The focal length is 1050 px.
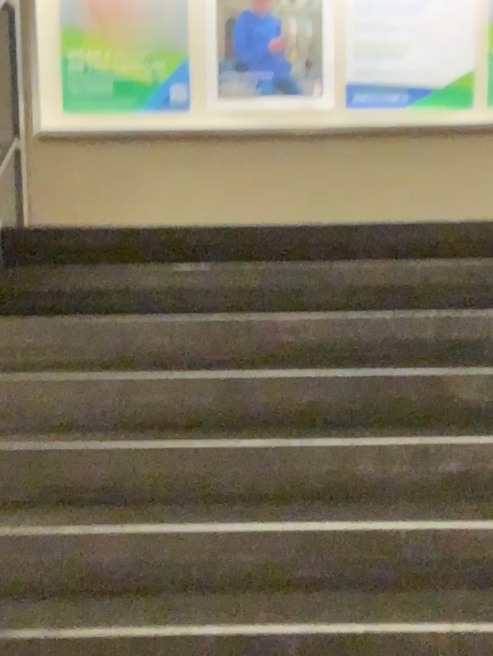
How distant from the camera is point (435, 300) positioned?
3.54m

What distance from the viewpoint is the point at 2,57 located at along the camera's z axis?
154 inches

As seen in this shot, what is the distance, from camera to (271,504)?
108 inches

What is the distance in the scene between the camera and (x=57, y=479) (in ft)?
8.89

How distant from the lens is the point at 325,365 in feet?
10.7

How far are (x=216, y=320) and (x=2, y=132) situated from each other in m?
1.07

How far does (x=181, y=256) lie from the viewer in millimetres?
3751

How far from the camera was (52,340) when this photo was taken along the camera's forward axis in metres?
3.46

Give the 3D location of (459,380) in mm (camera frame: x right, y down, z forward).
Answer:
(616, 152, 3013)

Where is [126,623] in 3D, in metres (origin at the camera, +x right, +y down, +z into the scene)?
(-0.26, 0.66, 2.31)

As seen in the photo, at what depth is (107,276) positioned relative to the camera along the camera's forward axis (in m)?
3.71

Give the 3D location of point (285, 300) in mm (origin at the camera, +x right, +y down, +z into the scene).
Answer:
(135, -91, 3594)

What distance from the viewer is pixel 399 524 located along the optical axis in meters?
2.46
